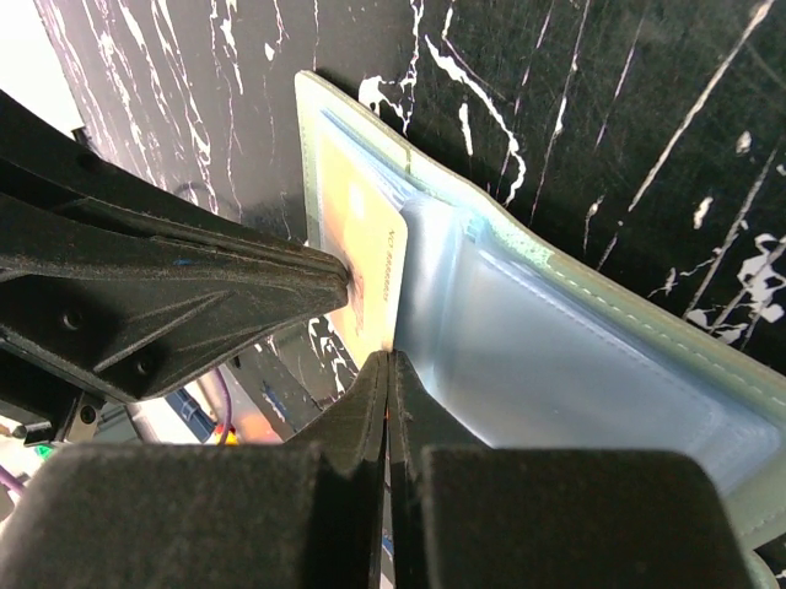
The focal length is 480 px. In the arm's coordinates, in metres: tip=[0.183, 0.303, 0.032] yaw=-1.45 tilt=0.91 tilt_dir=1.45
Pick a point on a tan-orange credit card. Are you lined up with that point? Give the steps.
Tan-orange credit card: at (364, 232)
Where the gripper would land if lowered straight down: (432, 337)
Offset right in the image ≈ -0.020 m
Offset up in the image ≈ 0.035 m
Image right, in the arm's axes = (cos(yaw), sin(yaw)) = (cos(-1.45), sin(-1.45)) = (0.121, -0.993)
Image up, in the arm's axes = (-sin(yaw), cos(yaw)) = (0.993, 0.121)
Move = offset right * image right + offset up * image up = -0.020 * (0.121, -0.993) + 0.035 * (0.993, 0.121) = (0.032, 0.024) m
Target = tip + move = (0.183, 0.303) + (0.032, 0.024) = (0.215, 0.327) m
Length of the move = sqrt(0.032^2 + 0.024^2) = 0.040 m
Lined up (within 0.02 m)? 0.040 >= 0.02, so no
